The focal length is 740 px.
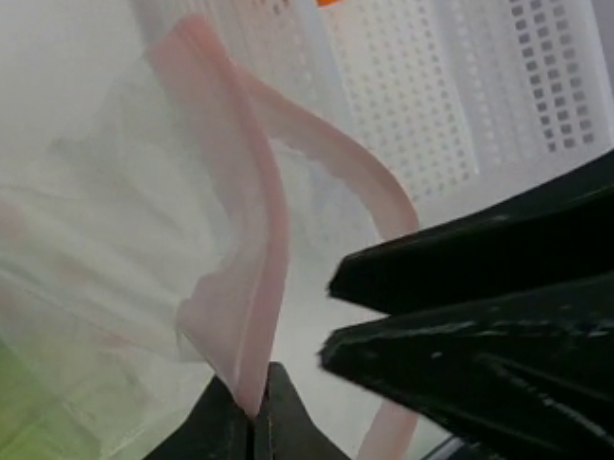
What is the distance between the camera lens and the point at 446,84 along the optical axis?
23.93 inches

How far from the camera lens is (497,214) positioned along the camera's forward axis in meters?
0.193

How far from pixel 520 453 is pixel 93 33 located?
0.342 metres

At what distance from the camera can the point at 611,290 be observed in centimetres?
15.9

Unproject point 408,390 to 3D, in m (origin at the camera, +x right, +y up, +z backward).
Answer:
(0.024, -0.039, -0.180)

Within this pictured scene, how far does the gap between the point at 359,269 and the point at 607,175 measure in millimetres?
65

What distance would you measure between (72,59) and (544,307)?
1.082ft

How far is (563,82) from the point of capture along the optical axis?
57.1 centimetres

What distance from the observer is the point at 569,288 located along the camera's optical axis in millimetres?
164

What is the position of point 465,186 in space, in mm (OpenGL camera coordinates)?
(125, 34, -610)

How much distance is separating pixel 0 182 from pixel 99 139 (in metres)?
0.060

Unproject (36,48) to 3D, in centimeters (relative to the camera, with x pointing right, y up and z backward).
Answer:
(-14.8, 9.9, -40.1)

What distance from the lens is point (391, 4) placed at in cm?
57.9

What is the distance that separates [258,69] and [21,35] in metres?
0.147

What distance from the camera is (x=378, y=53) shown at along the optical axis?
0.564m

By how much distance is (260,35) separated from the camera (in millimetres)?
459

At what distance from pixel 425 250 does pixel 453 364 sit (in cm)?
3.5

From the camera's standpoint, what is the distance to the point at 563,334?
0.523 feet
